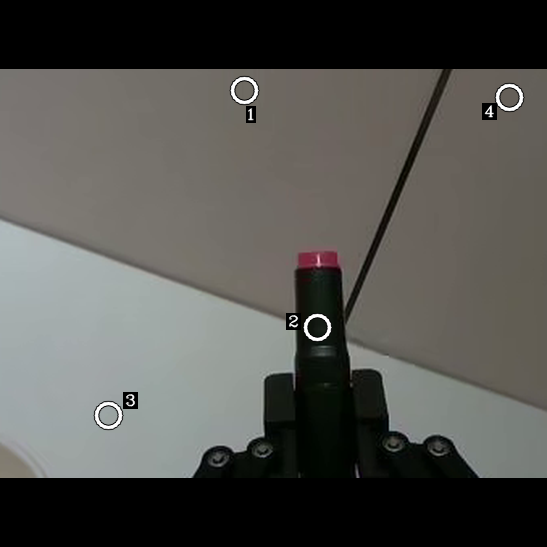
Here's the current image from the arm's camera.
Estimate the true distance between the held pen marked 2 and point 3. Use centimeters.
Straight line: 22.9cm.
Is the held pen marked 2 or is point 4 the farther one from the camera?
Point 4 is more distant.
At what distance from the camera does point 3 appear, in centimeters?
That's 36.1cm.
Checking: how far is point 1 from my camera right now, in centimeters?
It's 30.4cm away.
